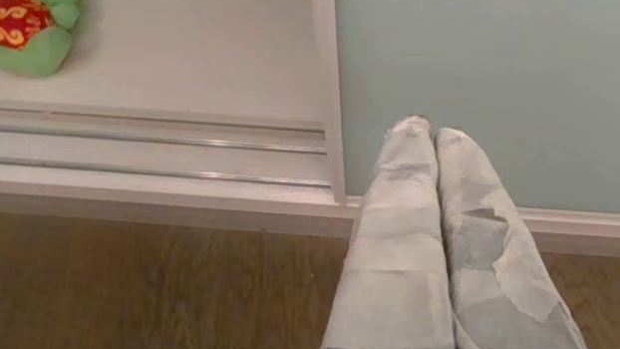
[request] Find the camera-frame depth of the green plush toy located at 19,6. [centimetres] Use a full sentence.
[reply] The depth of the green plush toy located at 19,6 is 73.3cm.
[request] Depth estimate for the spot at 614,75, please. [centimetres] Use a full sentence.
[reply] Along the camera's viewing axis, the spot at 614,75 is 44.8cm out.
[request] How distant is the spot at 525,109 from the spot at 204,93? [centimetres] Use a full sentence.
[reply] A string stretched from the spot at 204,93 to the spot at 525,109 would measure 38.6cm.
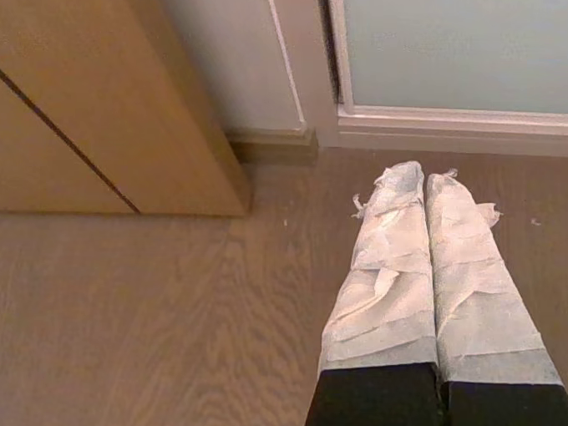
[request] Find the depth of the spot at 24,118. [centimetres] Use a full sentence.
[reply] The depth of the spot at 24,118 is 59.6cm.
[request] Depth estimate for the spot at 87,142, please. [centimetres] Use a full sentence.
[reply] Along the camera's viewing axis, the spot at 87,142 is 62.4cm out.
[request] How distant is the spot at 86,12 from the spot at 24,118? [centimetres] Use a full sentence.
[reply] A string stretched from the spot at 24,118 to the spot at 86,12 would measure 19.8cm.
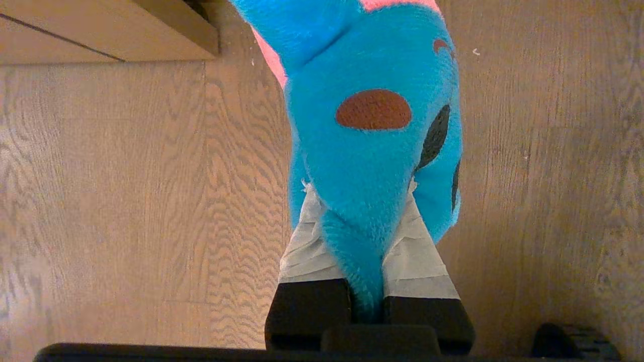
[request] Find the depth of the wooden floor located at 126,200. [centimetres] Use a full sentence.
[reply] The depth of the wooden floor located at 126,200 is 56.8cm.
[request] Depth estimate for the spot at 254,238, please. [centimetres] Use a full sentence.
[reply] Along the camera's viewing axis, the spot at 254,238 is 55.9cm out.
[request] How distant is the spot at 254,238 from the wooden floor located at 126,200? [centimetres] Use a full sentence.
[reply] A string stretched from the wooden floor located at 126,200 to the spot at 254,238 would measure 23.6cm.
